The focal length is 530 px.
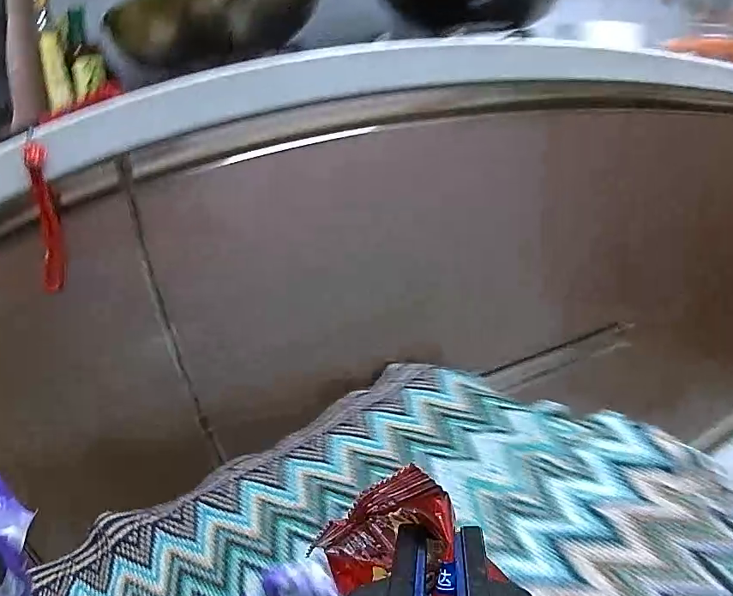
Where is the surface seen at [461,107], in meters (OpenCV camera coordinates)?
(0.091, -0.199, 0.516)

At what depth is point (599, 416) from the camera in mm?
389

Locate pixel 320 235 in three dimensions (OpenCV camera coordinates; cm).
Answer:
(-4.5, -6.1, 50.6)

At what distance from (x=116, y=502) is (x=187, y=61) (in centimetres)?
57.6

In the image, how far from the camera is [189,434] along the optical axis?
510 millimetres

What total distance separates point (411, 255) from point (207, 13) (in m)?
0.426

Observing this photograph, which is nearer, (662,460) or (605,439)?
(662,460)

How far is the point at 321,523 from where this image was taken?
373mm

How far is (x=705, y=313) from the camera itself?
77.4 centimetres

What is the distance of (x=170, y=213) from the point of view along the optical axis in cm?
44.8

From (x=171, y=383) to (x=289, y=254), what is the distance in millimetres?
169

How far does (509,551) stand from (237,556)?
200 mm

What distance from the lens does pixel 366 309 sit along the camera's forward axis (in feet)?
1.793

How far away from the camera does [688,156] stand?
2.146 feet

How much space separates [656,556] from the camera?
271 mm

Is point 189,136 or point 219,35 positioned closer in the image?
point 189,136

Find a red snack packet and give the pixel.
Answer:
(396, 516)

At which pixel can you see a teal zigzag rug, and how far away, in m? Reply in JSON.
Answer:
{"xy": [684, 508], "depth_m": 0.294}

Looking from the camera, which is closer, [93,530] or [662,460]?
[662,460]
